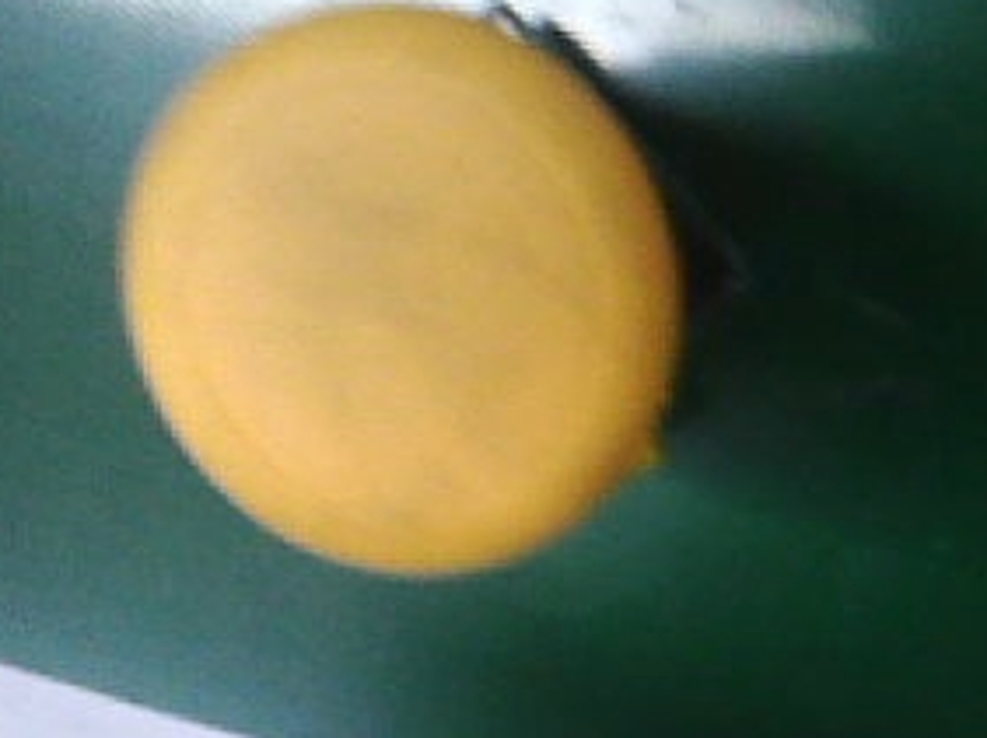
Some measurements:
the yellow button real width: 3.8 cm
